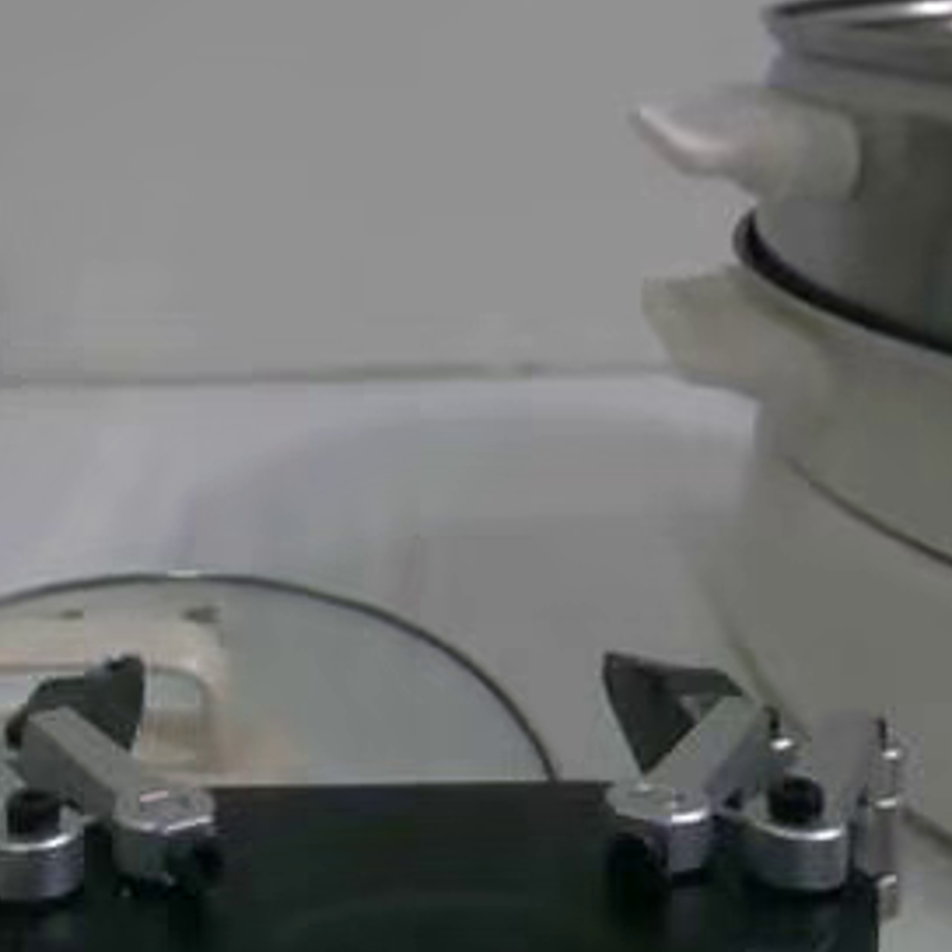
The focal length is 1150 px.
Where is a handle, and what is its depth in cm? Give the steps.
Position in the image: (754, 138)
Opposite edges: (652, 143), (855, 143)
Size in pixels = 855 - 652 = 203 px
Real size ≈ 5.2 cm
Depth = focal length · real size / size in pixels = 1150 · 5.2 / 203 = 29.5 cm
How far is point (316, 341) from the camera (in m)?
0.688
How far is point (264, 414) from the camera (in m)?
0.639
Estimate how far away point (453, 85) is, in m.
0.628
